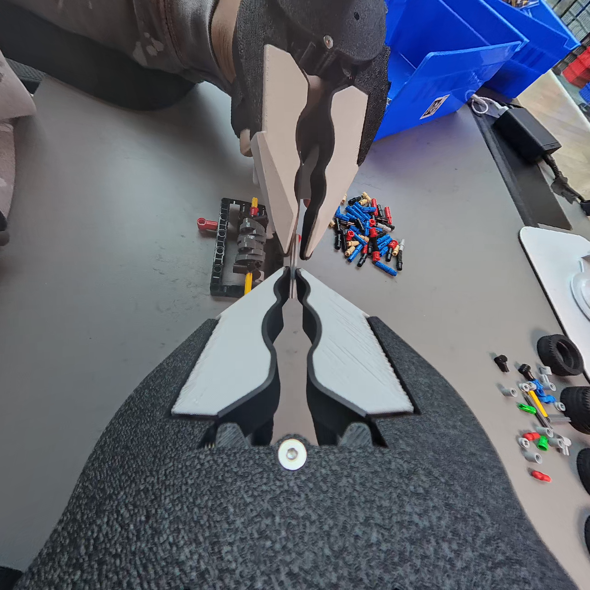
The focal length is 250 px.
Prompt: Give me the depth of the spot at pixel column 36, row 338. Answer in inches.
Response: around 5.9 inches

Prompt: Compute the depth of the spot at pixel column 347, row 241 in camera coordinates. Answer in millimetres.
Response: around 248 millimetres

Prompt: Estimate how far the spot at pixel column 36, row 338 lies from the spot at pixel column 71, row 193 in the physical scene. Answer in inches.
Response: around 4.4 inches

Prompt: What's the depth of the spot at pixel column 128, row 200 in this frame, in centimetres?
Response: around 20.0 centimetres

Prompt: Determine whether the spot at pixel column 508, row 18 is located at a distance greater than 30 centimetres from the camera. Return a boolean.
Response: true

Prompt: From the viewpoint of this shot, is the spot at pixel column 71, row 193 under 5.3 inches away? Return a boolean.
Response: false

